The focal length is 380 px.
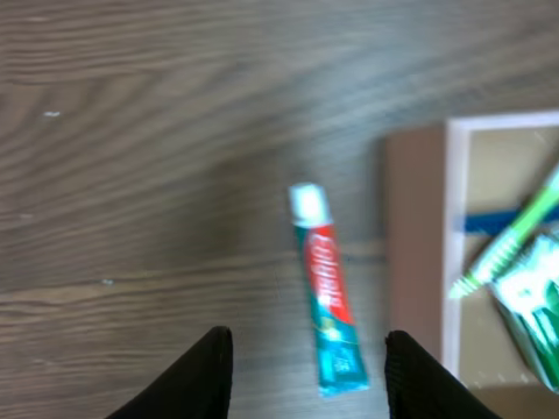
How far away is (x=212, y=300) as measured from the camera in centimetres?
25.5

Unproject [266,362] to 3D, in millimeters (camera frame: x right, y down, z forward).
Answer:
(-9, 106, 262)

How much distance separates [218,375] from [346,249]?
0.173 m

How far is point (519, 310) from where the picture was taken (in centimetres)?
21.9

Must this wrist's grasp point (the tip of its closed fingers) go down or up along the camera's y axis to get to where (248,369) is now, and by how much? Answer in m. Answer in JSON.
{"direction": "down", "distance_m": 0.077}

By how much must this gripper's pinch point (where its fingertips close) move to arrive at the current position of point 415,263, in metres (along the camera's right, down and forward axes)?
(0.060, -0.007, 0.087)

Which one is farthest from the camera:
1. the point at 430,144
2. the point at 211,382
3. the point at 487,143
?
the point at 487,143

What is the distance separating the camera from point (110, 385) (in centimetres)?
26.9

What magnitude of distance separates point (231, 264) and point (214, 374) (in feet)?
0.563

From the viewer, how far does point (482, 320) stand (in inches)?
9.81

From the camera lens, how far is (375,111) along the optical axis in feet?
0.752

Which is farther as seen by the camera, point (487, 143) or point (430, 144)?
point (487, 143)

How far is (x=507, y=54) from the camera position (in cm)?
22.0

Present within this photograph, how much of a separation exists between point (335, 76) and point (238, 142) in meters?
0.072

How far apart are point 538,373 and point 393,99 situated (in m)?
0.202

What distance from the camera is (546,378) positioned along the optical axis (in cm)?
22.7

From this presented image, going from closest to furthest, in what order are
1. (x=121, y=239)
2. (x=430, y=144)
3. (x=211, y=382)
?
(x=211, y=382)
(x=430, y=144)
(x=121, y=239)

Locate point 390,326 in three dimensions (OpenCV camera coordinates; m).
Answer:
(0.076, 0.080, 0.253)

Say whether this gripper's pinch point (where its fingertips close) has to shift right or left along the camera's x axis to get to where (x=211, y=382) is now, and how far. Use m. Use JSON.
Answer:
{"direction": "left", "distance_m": 0.021}

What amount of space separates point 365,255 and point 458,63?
0.437 ft

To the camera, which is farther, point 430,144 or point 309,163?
point 309,163

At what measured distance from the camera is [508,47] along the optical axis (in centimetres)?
21.9

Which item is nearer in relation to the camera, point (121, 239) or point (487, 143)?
point (487, 143)

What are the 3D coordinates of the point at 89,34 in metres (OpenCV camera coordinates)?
(-0.110, -0.102, 0.229)

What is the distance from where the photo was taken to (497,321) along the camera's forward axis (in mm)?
249

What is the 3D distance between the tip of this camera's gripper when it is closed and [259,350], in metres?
0.178

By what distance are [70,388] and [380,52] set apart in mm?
302
